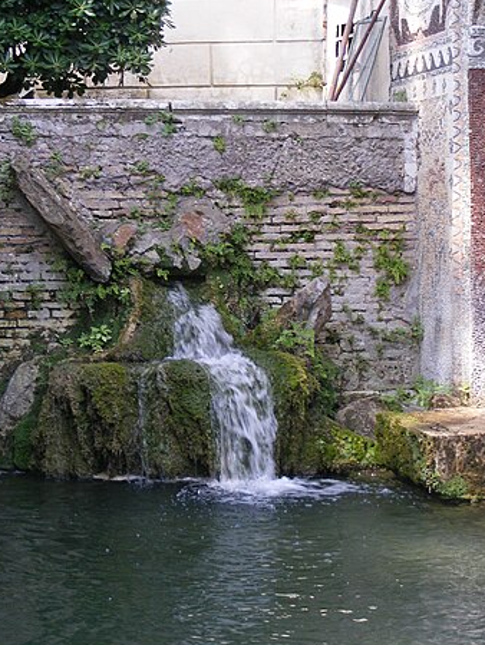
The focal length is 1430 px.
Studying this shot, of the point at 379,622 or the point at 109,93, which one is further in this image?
the point at 109,93

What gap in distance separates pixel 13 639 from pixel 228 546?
2.09 meters

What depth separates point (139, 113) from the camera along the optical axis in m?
12.2

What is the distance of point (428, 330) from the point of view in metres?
12.2

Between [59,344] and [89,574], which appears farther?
[59,344]

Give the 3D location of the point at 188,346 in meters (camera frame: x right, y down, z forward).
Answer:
(-0.44, 0.19, 11.76)

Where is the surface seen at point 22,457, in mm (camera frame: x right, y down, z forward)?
(-1773, 1091, 11497)

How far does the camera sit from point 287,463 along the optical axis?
11.3 m

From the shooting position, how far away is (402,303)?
1251 centimetres

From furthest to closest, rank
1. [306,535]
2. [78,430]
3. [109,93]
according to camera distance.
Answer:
[109,93] → [78,430] → [306,535]

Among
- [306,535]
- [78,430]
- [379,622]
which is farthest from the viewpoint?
[78,430]

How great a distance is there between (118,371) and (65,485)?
960 millimetres

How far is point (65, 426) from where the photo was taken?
11185mm

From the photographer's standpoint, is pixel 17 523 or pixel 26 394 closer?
pixel 17 523

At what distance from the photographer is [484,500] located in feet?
32.8

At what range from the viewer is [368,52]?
13533 mm

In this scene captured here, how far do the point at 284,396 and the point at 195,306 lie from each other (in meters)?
1.28

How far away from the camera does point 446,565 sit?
27.2 feet

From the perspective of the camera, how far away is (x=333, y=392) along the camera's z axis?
40.1ft

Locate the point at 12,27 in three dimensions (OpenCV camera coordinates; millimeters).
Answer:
(-2030, -2599, 12571)

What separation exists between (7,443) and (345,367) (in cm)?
299

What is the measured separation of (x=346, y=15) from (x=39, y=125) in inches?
199

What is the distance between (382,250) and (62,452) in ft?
11.0
